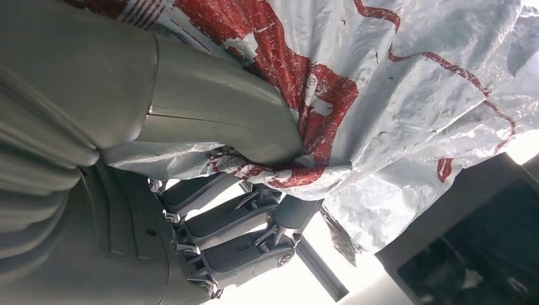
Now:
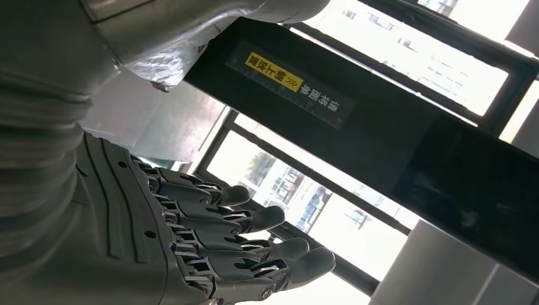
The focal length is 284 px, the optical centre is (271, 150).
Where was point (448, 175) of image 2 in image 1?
[494, 282]
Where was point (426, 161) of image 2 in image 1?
[467, 249]
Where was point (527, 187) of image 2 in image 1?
out of view
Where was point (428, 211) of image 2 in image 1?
out of view
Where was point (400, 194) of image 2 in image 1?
[408, 283]
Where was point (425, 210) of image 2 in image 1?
out of view
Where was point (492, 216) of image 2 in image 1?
out of view
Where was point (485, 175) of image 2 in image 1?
out of view
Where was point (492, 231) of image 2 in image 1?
out of view
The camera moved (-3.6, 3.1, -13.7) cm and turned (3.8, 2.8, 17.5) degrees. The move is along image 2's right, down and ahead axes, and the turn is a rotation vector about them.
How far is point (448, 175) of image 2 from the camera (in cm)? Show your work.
Match in image 1: (494, 282)
Lens distortion: small
Corrected for the turn = (494, 282) rotated by (-3.8, -2.8, -17.5) degrees = (509, 228)
Disparity in x = 509 - 448 = 61 px
Pixels from centre = 509 - 271 = 238 px
Depth = (focal length × move right - pixels from centre × move ahead) / disparity = (284 × (-3.6) - 238 × (-13.7)) / 61 = (-1022.4 - (-3260.6)) / 61 = 2238.2 / 61 = 36.7 cm
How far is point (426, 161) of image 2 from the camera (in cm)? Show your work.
Match in image 1: (467, 249)
Lens distortion: small
Corrected for the turn = (467, 249) rotated by (-3.8, -2.8, -17.5) degrees = (473, 205)
Disparity in x = 473 - 426 = 47 px
Pixels from centre = 473 - 271 = 202 px
Depth = (focal length × move right - pixels from centre × move ahead) / disparity = (284 × (-3.6) - 202 × (-13.7)) / 47 = (-1022.4 - (-2767.4)) / 47 = 1745 / 47 = 37.1 cm
